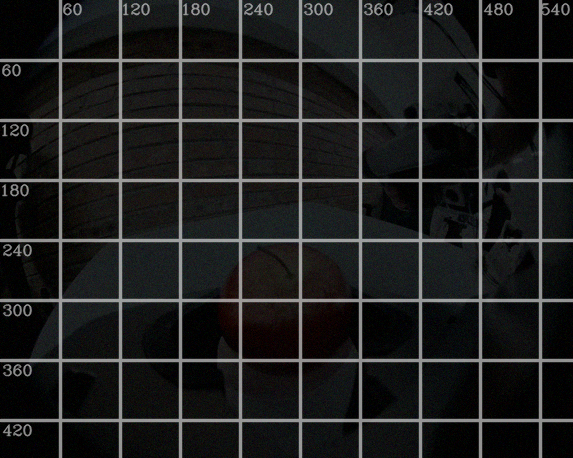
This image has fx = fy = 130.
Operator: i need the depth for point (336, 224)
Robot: 0.36 meters
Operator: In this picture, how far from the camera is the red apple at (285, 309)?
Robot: 0.07 meters
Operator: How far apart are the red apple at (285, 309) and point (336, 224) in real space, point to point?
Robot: 0.33 meters
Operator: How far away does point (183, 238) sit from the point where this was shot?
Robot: 0.27 meters
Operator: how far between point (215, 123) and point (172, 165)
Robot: 0.18 meters
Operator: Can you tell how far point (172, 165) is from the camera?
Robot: 0.29 meters
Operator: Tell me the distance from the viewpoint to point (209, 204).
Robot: 0.39 meters
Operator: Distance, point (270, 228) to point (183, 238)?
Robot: 0.21 meters
